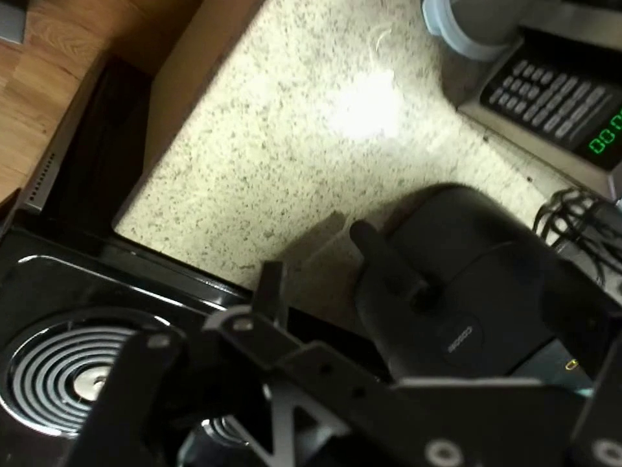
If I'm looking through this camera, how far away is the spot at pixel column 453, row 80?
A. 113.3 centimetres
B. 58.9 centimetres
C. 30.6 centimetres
B
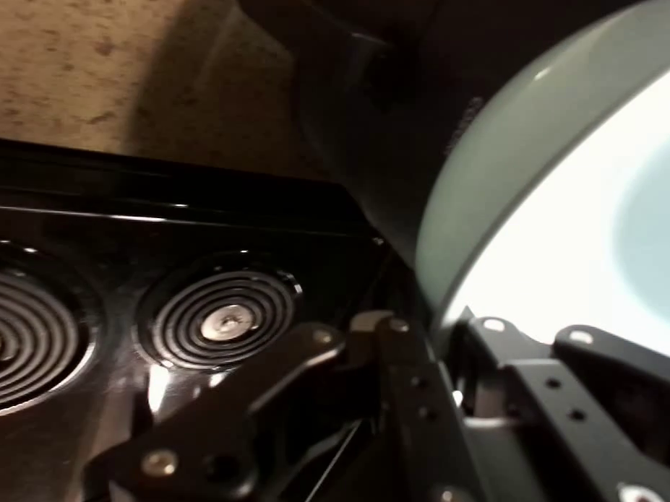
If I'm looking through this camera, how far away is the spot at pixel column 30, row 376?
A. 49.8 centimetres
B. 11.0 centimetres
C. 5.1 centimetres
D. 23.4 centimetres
A
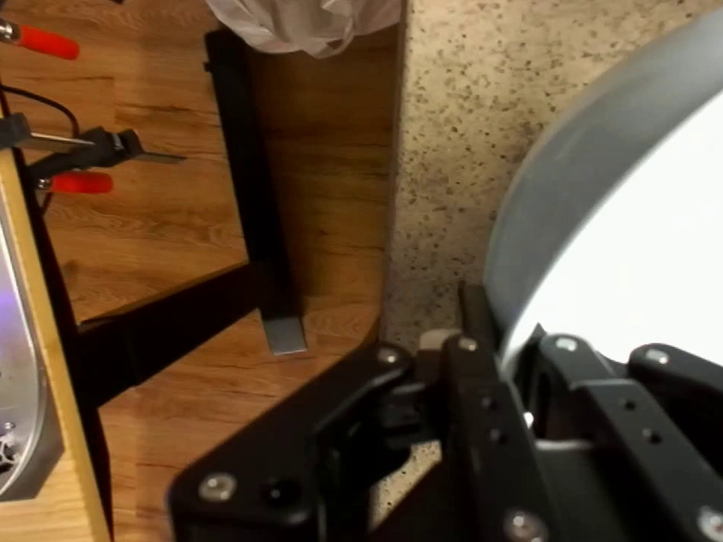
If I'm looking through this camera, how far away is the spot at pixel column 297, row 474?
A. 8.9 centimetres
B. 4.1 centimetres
A
